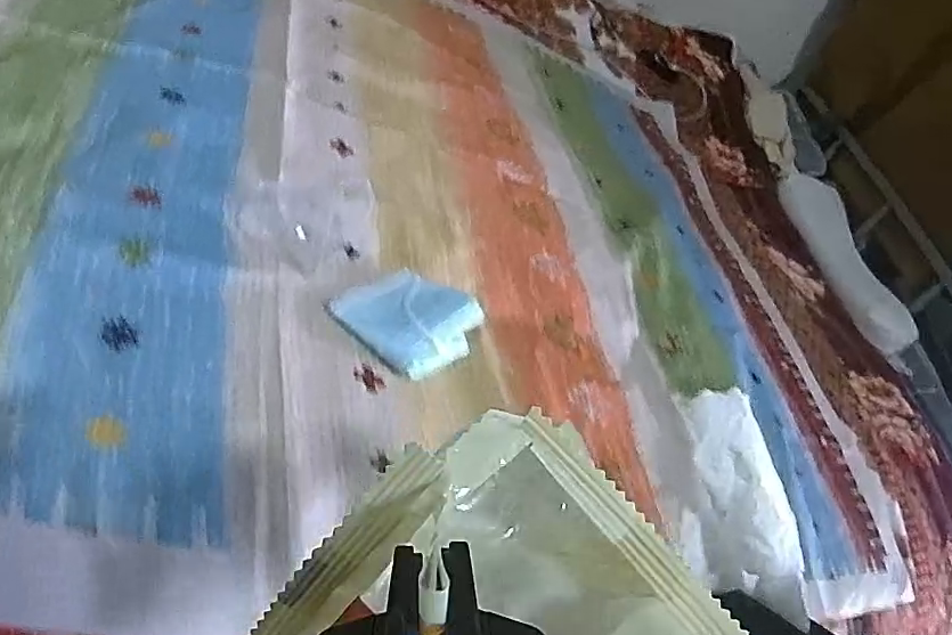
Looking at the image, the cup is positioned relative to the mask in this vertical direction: up.
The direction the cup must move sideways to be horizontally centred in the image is right.
